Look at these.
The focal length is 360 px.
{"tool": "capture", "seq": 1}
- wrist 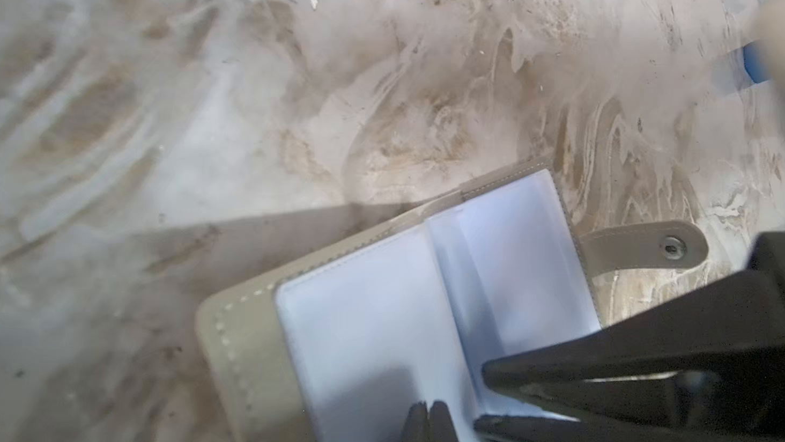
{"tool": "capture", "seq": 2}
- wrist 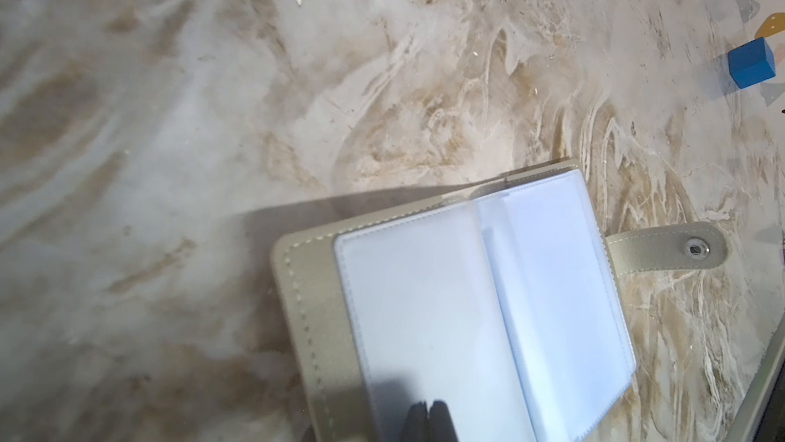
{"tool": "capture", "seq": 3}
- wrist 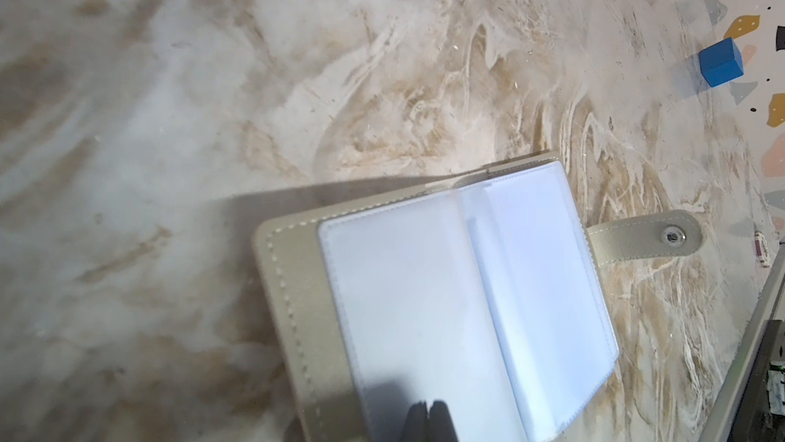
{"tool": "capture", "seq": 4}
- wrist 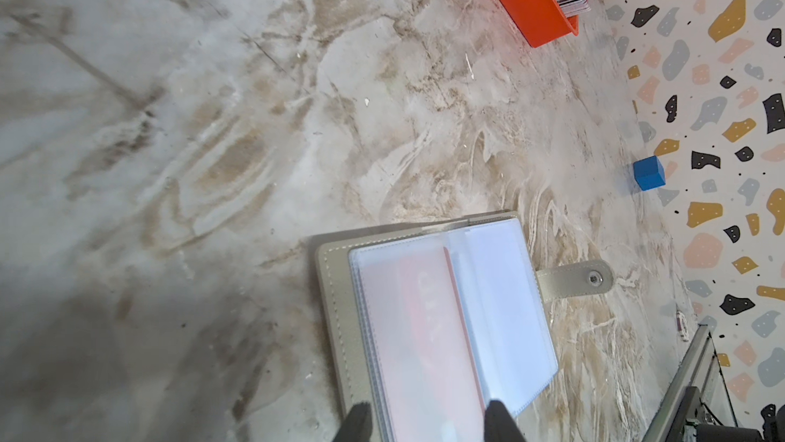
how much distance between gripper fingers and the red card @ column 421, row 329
6.9 cm

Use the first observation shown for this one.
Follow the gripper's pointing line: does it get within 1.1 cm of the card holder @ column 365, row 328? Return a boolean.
false

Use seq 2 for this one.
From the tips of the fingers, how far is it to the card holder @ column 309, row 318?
4.0 cm

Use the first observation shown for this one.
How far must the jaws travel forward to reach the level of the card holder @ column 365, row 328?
1.6 cm

